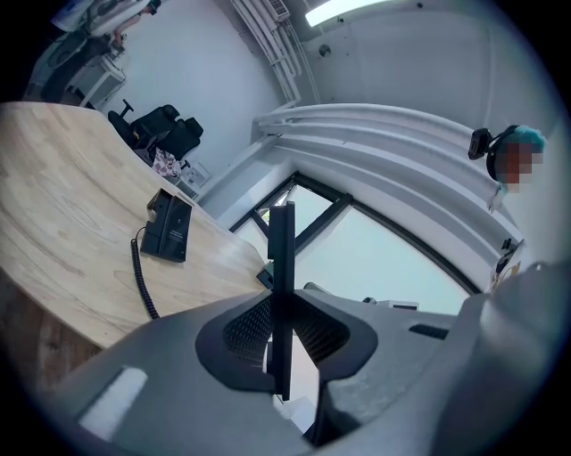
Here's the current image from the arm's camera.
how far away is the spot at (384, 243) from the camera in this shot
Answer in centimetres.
104
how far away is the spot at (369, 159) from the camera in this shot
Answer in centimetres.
107
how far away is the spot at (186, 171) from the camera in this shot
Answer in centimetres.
173
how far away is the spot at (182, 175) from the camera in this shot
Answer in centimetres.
170
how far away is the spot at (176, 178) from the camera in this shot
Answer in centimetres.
162
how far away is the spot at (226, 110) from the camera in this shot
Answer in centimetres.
176
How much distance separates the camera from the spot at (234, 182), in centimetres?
210
